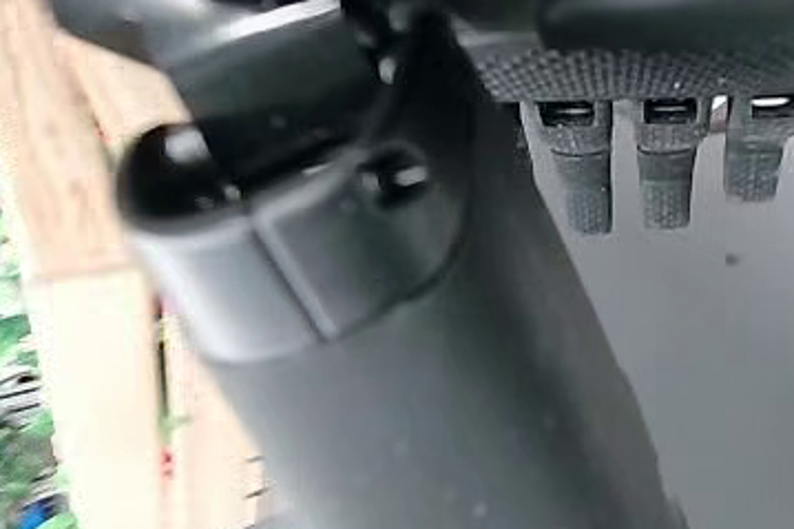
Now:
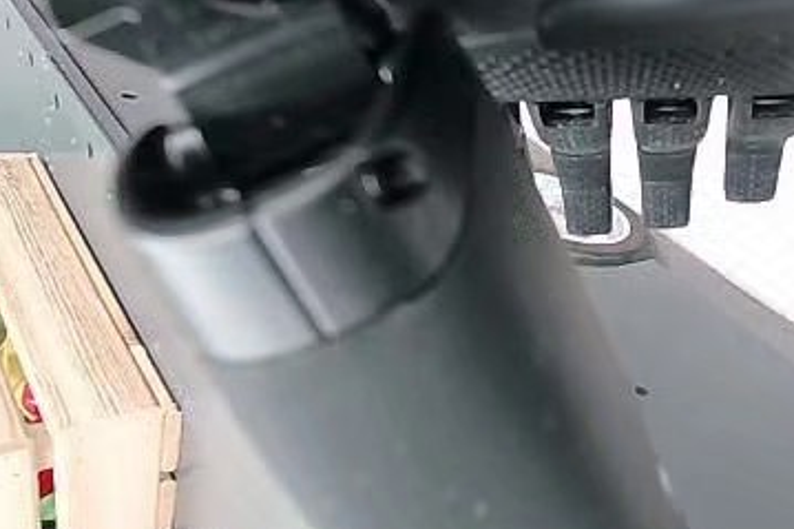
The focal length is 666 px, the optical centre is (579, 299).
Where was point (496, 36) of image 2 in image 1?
on the gripper
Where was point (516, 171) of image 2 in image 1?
on the gripper
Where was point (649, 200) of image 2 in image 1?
on the gripper
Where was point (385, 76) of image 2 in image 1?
on the gripper
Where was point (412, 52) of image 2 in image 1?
on the gripper
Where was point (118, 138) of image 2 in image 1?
out of view
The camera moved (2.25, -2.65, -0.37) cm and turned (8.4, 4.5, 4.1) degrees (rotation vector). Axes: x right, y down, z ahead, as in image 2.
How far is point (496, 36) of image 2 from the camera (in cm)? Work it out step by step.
Match in image 1: it moves with the camera, so can't triangulate
Depth ≈ 6.1 cm
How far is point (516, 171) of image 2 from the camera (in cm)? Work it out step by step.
Match in image 1: it moves with the camera, so can't triangulate
Depth ≈ 6.5 cm
